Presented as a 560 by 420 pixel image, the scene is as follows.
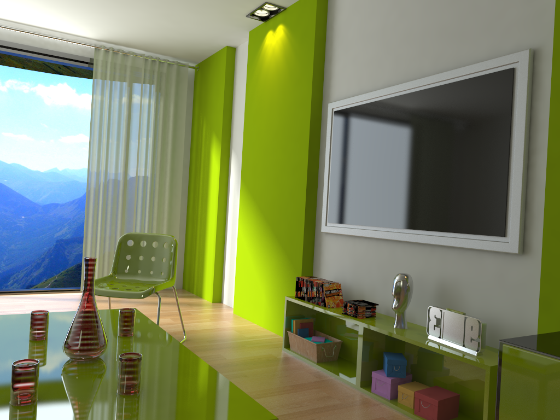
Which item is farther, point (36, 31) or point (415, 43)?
point (36, 31)

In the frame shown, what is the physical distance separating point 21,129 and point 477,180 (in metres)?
10.3

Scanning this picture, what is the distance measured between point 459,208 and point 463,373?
0.83 m

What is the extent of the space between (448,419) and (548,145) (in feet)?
4.41

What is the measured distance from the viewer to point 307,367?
3.06 metres

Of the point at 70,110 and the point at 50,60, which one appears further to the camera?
the point at 70,110

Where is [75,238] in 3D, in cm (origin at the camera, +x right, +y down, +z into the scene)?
(-452, 64, 1073)

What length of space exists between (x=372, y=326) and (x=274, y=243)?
1.46 m

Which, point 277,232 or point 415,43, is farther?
point 277,232

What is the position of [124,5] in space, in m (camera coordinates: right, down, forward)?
(-1.31, -1.73, 4.09)

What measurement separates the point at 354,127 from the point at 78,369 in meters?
2.23

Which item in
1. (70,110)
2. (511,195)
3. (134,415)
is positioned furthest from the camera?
(70,110)

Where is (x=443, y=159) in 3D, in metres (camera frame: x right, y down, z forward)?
(0.88, -0.27, 2.59)

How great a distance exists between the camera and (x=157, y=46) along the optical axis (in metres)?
5.11

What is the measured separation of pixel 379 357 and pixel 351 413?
461 millimetres

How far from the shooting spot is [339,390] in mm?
2694

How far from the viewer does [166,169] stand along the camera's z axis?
5.47 m

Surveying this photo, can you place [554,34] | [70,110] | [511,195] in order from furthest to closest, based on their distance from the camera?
[70,110] > [511,195] > [554,34]

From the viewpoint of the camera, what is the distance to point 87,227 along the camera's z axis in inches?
199

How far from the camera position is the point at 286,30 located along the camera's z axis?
3.94 metres

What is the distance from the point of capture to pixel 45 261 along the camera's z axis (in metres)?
10.5

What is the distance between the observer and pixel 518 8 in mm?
2298

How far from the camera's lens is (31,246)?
10.4m
